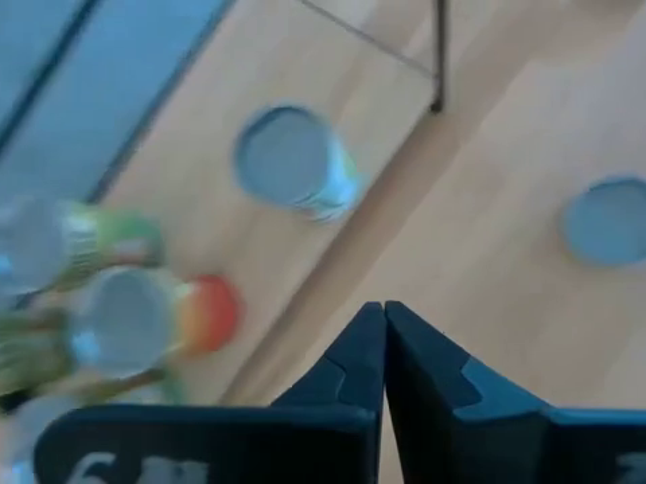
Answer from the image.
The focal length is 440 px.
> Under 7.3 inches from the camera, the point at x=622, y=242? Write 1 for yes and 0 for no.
0
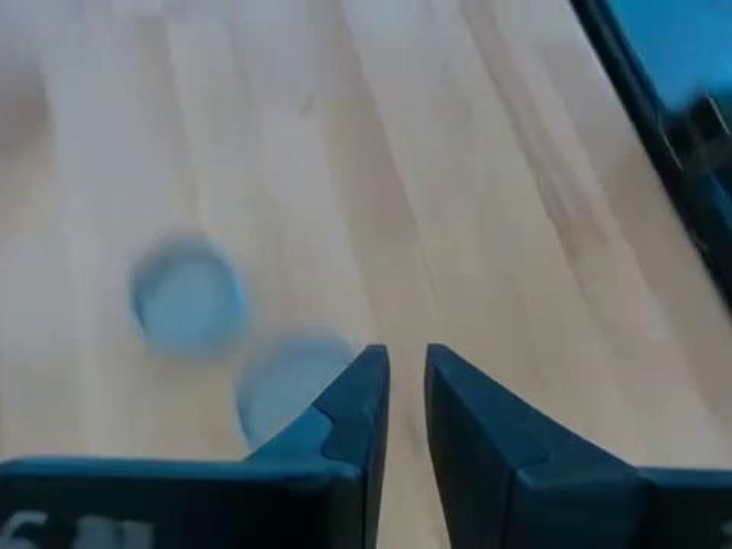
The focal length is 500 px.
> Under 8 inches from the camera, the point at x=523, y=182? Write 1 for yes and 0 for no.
0
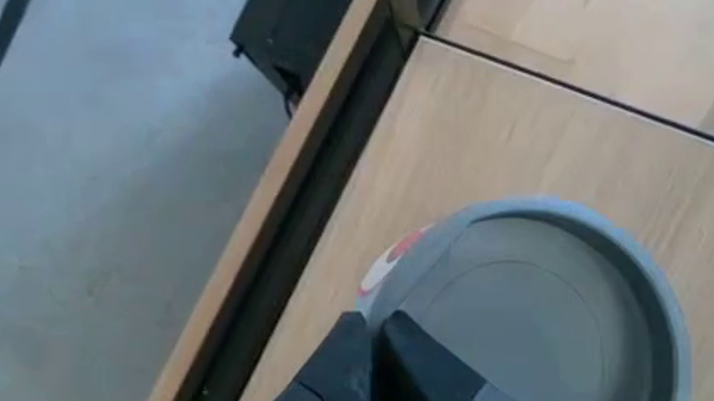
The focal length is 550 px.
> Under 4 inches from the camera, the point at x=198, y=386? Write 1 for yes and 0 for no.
0
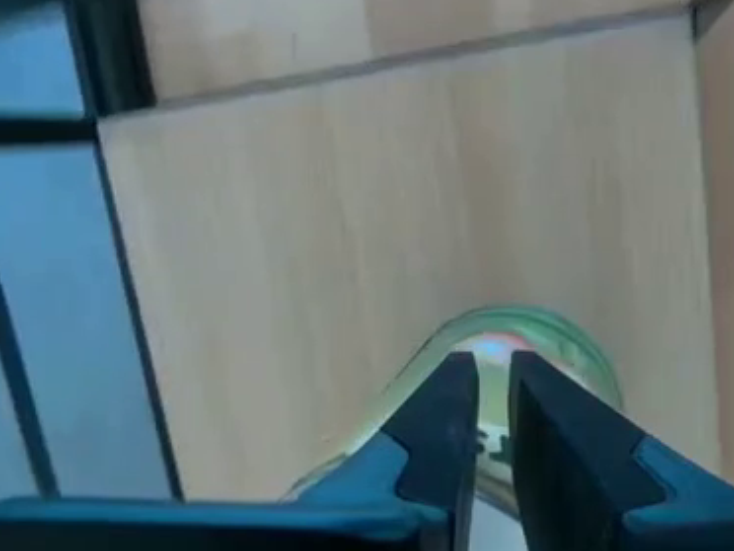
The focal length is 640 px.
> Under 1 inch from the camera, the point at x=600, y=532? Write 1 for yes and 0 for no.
0
